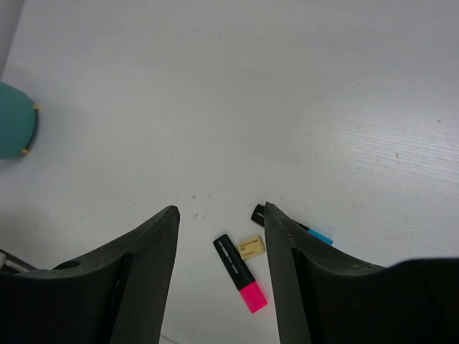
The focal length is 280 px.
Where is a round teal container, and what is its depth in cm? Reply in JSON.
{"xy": [18, 116], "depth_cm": 51.5}
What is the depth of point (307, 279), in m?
0.061
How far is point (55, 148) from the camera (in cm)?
52.5
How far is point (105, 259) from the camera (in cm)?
7.8
